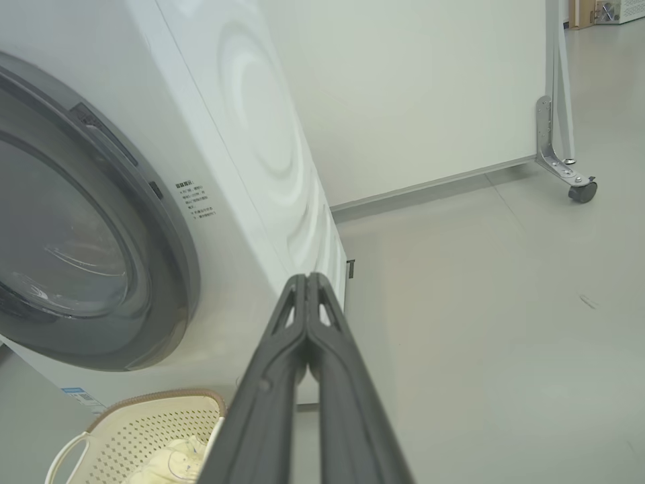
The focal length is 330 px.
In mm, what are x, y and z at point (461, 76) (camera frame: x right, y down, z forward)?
(345, -414, 840)

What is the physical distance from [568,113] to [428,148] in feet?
1.242

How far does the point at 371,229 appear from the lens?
1.031 meters

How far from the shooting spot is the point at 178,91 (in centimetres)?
30.8

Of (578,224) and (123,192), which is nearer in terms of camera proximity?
(123,192)

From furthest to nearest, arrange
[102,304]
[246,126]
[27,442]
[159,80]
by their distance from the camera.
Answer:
[27,442] → [102,304] → [246,126] → [159,80]

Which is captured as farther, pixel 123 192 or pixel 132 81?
pixel 123 192

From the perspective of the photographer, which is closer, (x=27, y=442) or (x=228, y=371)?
(x=228, y=371)

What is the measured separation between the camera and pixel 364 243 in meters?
0.987

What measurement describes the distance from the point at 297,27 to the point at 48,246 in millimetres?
705

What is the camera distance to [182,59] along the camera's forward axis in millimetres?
323

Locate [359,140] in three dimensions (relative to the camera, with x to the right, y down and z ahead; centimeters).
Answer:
(10.1, -28.3, 94.1)

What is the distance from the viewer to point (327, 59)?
83.1 cm

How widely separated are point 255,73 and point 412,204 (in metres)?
0.702

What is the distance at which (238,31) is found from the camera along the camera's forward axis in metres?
0.476

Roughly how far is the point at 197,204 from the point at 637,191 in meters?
0.985

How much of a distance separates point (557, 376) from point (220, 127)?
1.985 ft

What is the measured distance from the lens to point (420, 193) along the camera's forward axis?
1110mm

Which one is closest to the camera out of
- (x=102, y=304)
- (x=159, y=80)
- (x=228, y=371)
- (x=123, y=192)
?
(x=159, y=80)

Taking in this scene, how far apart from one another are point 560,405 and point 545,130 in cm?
71.7

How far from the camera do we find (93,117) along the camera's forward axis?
0.317m

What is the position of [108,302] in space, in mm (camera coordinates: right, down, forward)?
(-319, 90, 485)

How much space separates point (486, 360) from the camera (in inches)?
22.91
